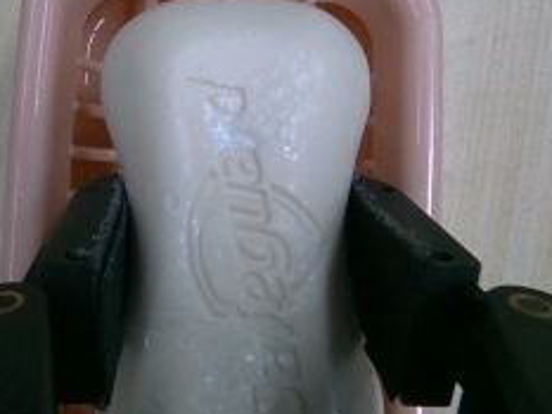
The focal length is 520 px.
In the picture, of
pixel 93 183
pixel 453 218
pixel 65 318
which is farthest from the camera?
pixel 453 218

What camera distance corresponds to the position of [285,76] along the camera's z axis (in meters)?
0.082

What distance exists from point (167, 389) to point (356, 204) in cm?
4.3

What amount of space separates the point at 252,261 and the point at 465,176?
0.084m

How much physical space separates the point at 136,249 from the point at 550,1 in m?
0.132

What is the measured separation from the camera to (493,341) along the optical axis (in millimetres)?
69

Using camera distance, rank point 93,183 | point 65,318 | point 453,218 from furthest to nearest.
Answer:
1. point 453,218
2. point 93,183
3. point 65,318

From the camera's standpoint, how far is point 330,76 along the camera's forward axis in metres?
0.084

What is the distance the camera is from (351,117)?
0.285ft

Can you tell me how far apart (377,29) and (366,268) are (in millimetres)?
52

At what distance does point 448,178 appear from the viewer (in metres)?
0.143

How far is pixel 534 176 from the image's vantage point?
0.147 meters

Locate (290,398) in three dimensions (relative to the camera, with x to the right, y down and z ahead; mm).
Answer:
(2, 29, 79)

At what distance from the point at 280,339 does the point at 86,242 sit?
0.107ft

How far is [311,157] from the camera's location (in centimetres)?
8.4

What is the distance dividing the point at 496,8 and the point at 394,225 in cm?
9.6

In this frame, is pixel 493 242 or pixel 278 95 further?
pixel 493 242

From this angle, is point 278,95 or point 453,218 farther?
point 453,218

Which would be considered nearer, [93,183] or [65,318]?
[65,318]

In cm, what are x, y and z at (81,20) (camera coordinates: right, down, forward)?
(-4.1, -4.0, 10.2)

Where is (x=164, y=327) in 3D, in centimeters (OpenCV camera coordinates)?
(-1.7, 1.9, 7.9)

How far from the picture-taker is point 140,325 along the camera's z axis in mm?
81

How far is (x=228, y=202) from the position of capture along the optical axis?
80 mm
